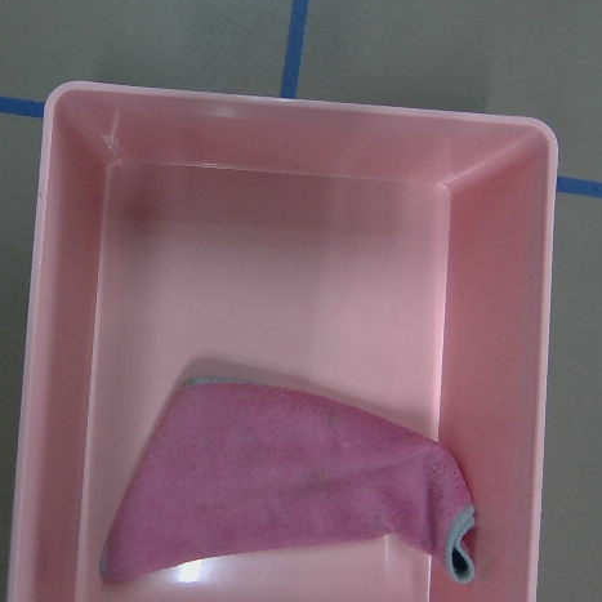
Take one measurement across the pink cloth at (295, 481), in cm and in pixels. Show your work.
True span ≈ 19.6 cm
Opposite edges: (130, 482), (464, 480)
Apparent span = sqrt((464 - 130)^2 + (482 - 480)^2) = 334 px
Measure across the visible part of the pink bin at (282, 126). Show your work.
True span ≈ 24.4 cm
Opposite edges: (27, 341), (545, 368)
Apparent span = sqrt((545 - 27)^2 + (368 - 341)^2) = 519 px
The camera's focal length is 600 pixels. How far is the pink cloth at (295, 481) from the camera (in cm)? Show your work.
Depth = focal length * true span / apparent span = 600 * 19.6 / 334 = 35.2 cm
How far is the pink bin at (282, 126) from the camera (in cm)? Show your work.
Depth = focal length * true span / apparent span = 600 * 24.4 / 519 = 28.2 cm
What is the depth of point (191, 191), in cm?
37.9
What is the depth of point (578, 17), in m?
0.40
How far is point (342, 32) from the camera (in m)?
0.39
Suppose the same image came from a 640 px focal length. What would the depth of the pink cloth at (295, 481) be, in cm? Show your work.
Depth = focal length * true span / apparent span = 640 * 19.6 / 334 = 37.6 cm
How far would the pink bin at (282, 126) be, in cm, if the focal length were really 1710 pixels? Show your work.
Depth = focal length * true span / apparent span = 1710 * 24.4 / 519 = 80.4 cm
